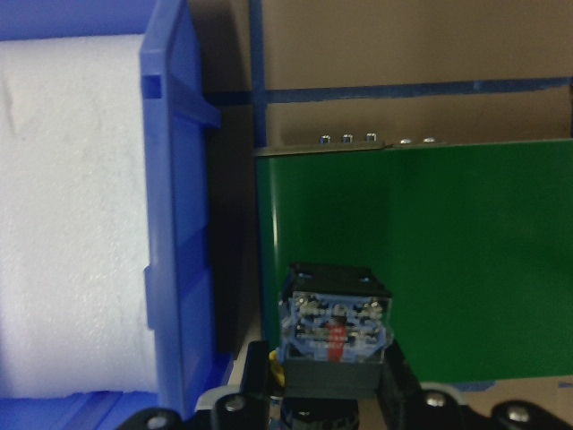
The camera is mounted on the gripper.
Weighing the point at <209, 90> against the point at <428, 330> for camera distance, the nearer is the point at <428, 330>.
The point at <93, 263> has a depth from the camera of 300 mm.
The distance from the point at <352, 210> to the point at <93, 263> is 189 mm.
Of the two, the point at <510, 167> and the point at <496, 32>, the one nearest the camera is the point at <510, 167>.
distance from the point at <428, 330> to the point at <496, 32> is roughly 224 mm
